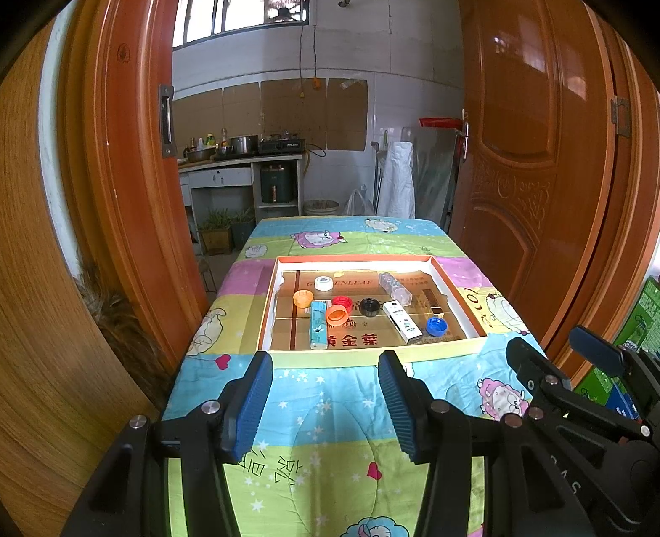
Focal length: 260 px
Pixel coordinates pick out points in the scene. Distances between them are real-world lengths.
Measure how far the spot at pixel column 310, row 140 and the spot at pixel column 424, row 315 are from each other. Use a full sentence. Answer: From the spot at pixel column 310, row 140 to the spot at pixel column 424, row 315 it is 203.0 centimetres.
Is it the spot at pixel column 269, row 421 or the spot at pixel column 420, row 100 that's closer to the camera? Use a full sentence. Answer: When the spot at pixel column 269, row 421 and the spot at pixel column 420, row 100 are compared by distance to the camera, the closer is the spot at pixel column 269, row 421.
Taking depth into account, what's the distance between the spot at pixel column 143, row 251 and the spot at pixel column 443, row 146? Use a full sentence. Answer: From the spot at pixel column 143, row 251 to the spot at pixel column 443, row 146 it is 158.3 centimetres.
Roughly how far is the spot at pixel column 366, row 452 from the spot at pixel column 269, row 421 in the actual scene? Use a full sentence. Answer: Measured point to point, the spot at pixel column 366, row 452 and the spot at pixel column 269, row 421 are 10.4 centimetres apart.
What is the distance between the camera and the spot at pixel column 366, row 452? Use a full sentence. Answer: The spot at pixel column 366, row 452 appears at a camera distance of 20.2 centimetres.
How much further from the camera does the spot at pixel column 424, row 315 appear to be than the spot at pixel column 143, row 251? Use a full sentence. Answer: The distance from the camera to the spot at pixel column 424, row 315 minus the distance to the spot at pixel column 143, row 251 comes out to 13.9 centimetres.
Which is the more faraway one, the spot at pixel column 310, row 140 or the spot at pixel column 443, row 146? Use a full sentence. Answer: Ranking the spot at pixel column 310, row 140 and the spot at pixel column 443, row 146 by depth, the farther comes out as the spot at pixel column 310, row 140.
